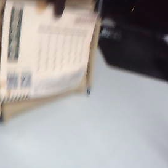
- how far is it the spot at pixel (54, 15) to the spot at pixel (133, 155)
Answer in m.
- 0.217 meters
- distance from camera to the spot at pixel (11, 69) in m?
- 0.311 meters
- What's the spatial distance between the spot at pixel (160, 134) and the spot at pixel (45, 16) in m?
- 0.268 meters
- Looking at this photo, is the spot at pixel (160, 134) or the spot at pixel (45, 16) farther from where the picture was taken?
- The spot at pixel (160, 134)
- does the spot at pixel (118, 75) sit closer to the lens than the spot at pixel (133, 155) does
- No
- Checking: how far is the spot at pixel (57, 114) from my camera right now in m?
- 0.391 meters
